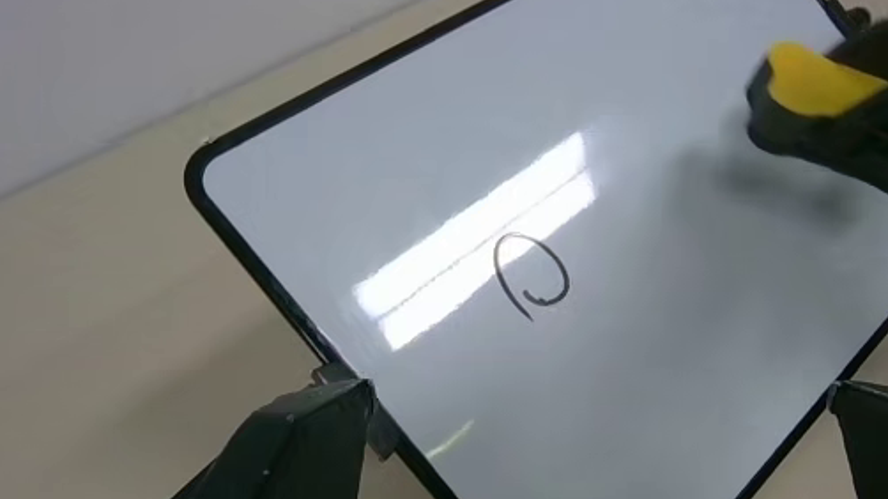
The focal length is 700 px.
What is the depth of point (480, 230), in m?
0.233
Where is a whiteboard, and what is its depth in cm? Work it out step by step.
Location: (593, 407)
Edges: (447, 26), (789, 444)
Span in the image = sqrt((789 - 447)^2 + (444 - 26)^2) = 540 px
Actual span: about 19.5 cm
Distance from the camera = focal length * actual span / span in the image = 700 * 19.5 / 540 = 25.3 cm
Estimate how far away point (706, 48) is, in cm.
28.7
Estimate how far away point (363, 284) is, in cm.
21.6
